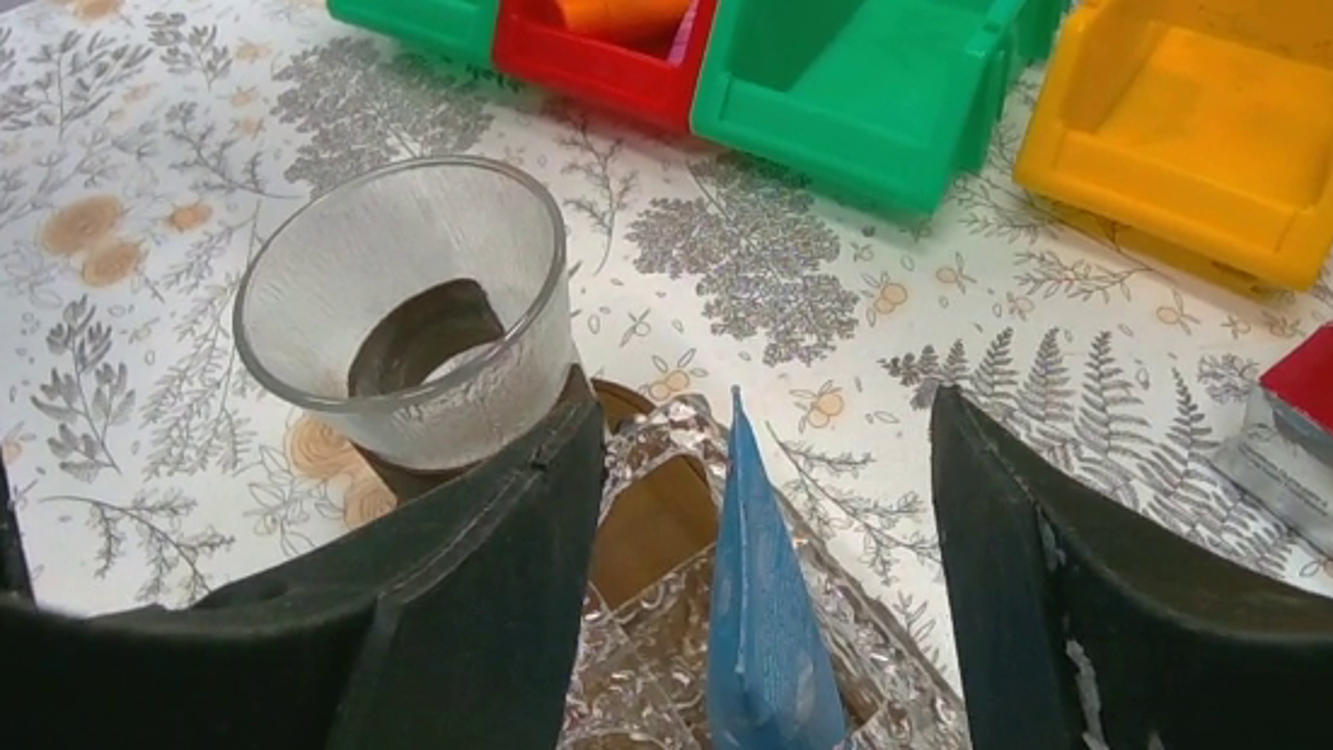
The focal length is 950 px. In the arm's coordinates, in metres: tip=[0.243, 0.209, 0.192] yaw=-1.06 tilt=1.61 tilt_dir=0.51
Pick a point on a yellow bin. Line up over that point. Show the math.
Yellow bin: at (1222, 105)
Where the gripper would land: (768, 433)
Error right in the image ~ 0.197 m
Error up in the image ~ 0.283 m
Image right, in the arm's axes = (cos(yaw), sin(yaw)) = (cos(-1.06), sin(-1.06)) = (0.489, -0.872)
Image up, in the arm's axes = (-sin(yaw), cos(yaw)) = (0.872, 0.489)
Move = error right * image right + error up * image up = 0.197 * (0.489, -0.872) + 0.283 * (0.872, 0.489) = (0.343, -0.033) m
New position = tip + move = (0.243, 0.209) + (0.343, -0.033) = (0.586, 0.176) m
Distance to move = sqrt(0.343**2 + (-0.033)**2) = 0.345 m
Lined up before moving (within 0.02 m)? 0.345 >= 0.02, so no
